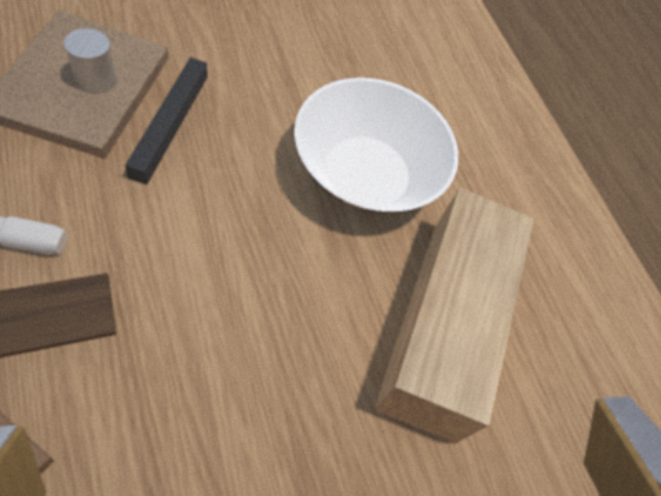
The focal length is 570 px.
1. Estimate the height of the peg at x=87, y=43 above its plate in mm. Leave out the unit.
30
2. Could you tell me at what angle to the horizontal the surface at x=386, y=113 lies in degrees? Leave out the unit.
56
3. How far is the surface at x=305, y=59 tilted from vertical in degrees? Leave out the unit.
90
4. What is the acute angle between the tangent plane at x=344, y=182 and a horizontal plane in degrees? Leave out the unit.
0
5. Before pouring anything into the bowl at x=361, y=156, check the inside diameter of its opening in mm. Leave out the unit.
101
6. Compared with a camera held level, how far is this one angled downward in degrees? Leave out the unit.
59
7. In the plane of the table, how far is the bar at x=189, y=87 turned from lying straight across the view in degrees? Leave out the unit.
75
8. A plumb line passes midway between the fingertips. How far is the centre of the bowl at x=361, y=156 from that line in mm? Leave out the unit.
225
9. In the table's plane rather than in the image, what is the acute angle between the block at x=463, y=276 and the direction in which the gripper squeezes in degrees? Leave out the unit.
68
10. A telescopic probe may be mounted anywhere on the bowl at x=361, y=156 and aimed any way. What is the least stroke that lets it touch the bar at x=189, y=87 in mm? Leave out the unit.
76
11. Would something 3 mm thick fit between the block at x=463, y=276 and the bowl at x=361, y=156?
yep
